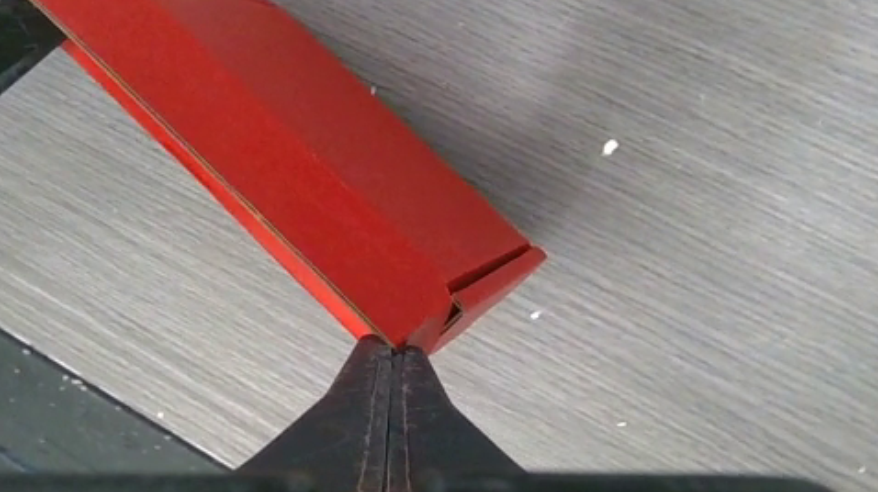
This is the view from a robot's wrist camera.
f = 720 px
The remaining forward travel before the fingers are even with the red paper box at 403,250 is 0.8 in.
